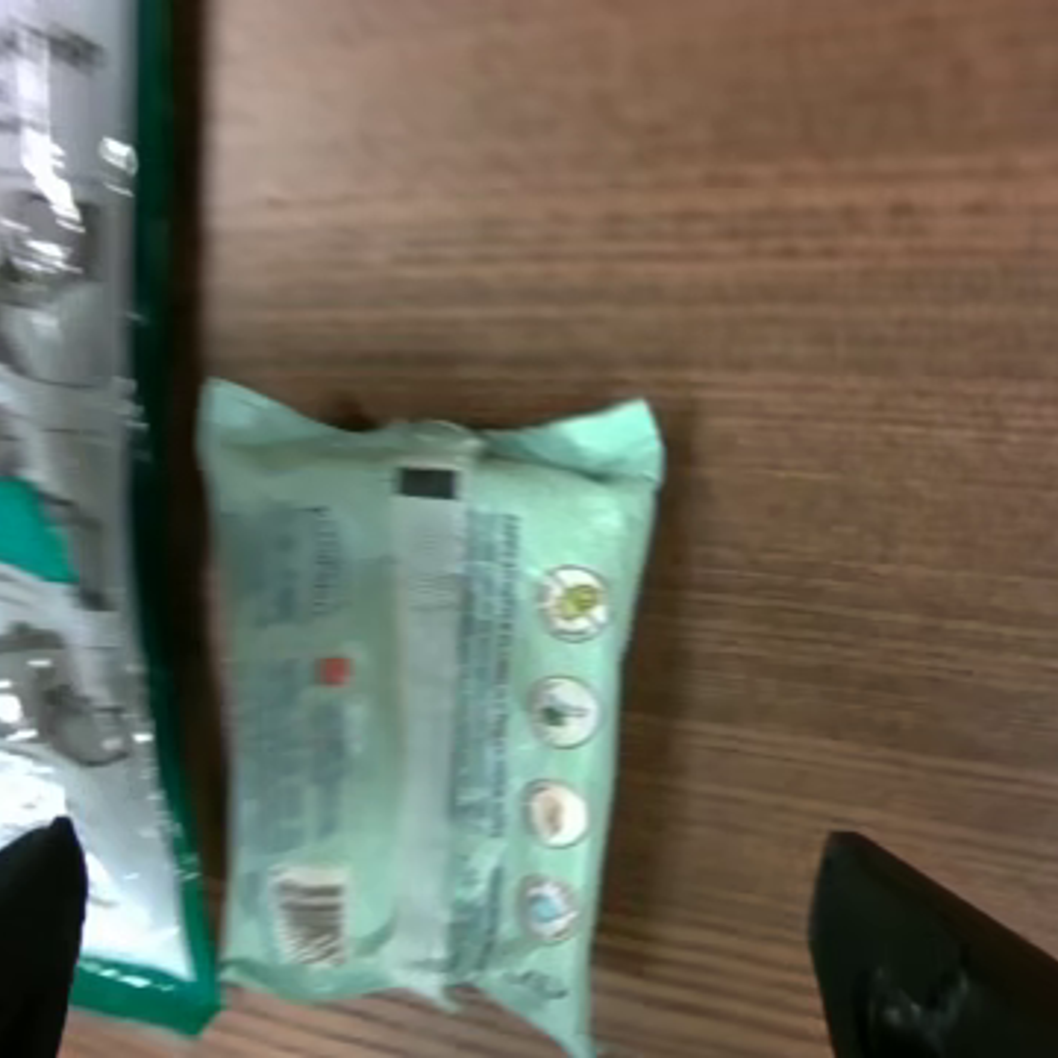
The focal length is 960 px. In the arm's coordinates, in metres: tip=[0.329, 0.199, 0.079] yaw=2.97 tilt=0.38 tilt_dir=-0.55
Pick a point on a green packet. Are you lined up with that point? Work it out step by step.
Green packet: pixel (433, 542)
Going straight down, the gripper lands at: (592, 629)
Offset right in the picture ≈ -0.027 m
Offset up in the picture ≈ 0.011 m
Picture right, in the arm's axes = (cos(yaw), sin(yaw)) = (cos(2.97), sin(2.97)) = (-0.985, 0.171)
Picture up, in the arm's axes = (-sin(yaw), cos(yaw)) = (-0.171, -0.985)
Move = offset right * picture right + offset up * picture up = -0.027 * (-0.985, 0.171) + 0.011 * (-0.171, -0.985) = (0.025, -0.015) m
New position = tip + move = (0.329, 0.199) + (0.025, -0.015) = (0.354, 0.184) m
Length of the move = sqrt(0.025^2 + (-0.015)^2) = 0.029 m
Lined up (within 0.02 m)? 0.029 >= 0.02, so no
